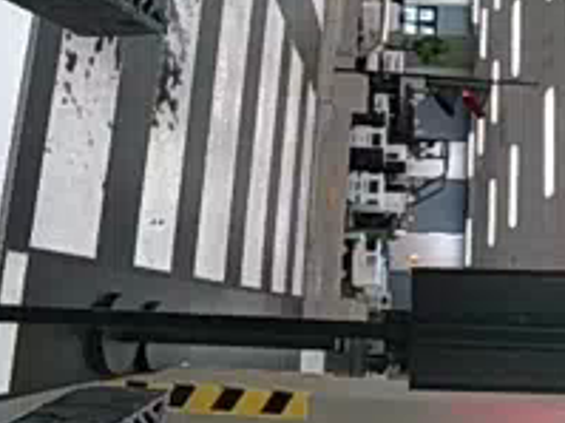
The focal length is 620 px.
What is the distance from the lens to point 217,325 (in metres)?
1.71

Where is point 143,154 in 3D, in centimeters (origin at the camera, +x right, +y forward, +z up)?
(-57.8, 278.3, 24.4)

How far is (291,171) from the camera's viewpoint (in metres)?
5.80

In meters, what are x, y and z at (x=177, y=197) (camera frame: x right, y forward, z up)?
(-0.500, 3.186, 0.071)

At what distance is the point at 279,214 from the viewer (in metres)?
5.45

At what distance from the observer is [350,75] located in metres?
7.38

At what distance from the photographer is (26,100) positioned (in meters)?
2.00

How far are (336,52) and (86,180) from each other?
5.69 m

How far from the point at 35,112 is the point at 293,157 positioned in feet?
12.88

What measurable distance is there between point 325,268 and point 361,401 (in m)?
5.17

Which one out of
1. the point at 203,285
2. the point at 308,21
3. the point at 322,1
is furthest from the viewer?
the point at 322,1

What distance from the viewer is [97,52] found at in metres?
2.38

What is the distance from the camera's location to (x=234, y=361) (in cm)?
425.6

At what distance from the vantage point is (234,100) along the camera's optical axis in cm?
399.3

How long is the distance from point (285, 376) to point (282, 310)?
3026 mm

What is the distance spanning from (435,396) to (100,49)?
1.81 meters

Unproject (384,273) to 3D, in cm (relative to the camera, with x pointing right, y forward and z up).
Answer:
(170.3, 1007.5, -103.2)

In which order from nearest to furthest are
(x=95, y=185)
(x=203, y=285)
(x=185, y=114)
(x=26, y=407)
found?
(x=26, y=407) → (x=95, y=185) → (x=185, y=114) → (x=203, y=285)

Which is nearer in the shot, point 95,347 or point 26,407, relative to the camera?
point 26,407

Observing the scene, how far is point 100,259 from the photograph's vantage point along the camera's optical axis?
8.188 feet

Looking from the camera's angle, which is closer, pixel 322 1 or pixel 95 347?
pixel 95 347

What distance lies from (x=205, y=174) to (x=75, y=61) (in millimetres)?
1379

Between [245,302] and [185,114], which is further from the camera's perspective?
[245,302]
